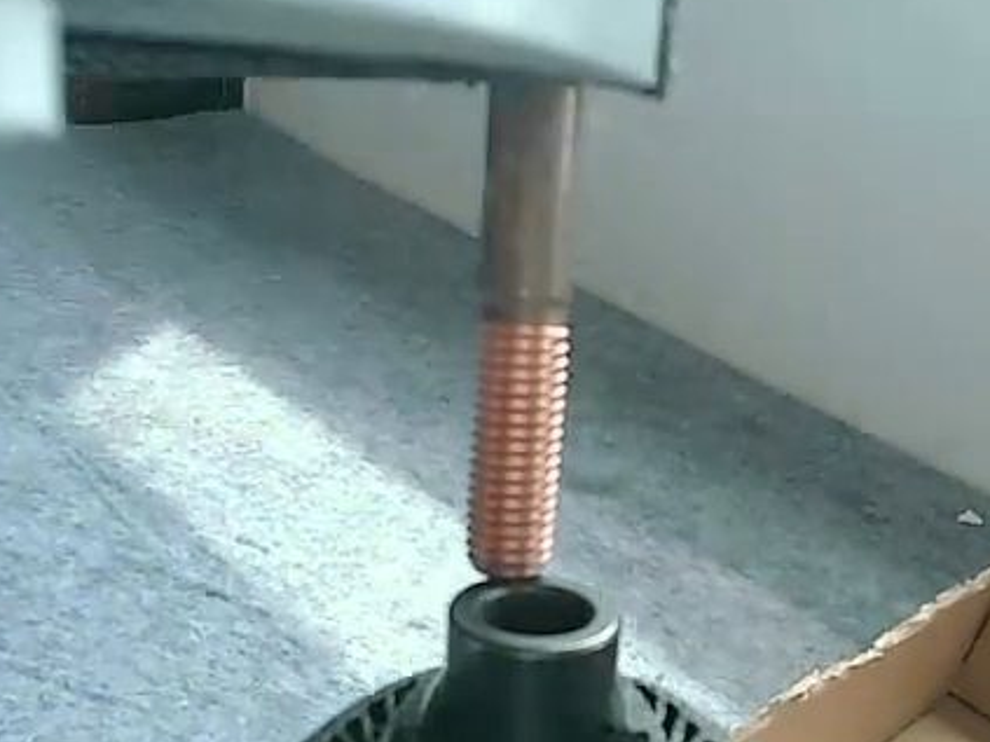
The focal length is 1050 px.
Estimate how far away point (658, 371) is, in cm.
50.9
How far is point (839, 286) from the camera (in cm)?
48.8
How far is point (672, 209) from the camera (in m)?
0.533
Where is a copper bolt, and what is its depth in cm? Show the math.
Location: (532, 115)
Opposite edges: (511, 579), (536, 83)
Apparent span = sqrt((536 - 511)^2 + (579 - 83)^2) = 497 px
True span: about 5.4 cm
Depth = focal length * true span / apparent span = 1050 * 5.4 / 497 = 11.4 cm
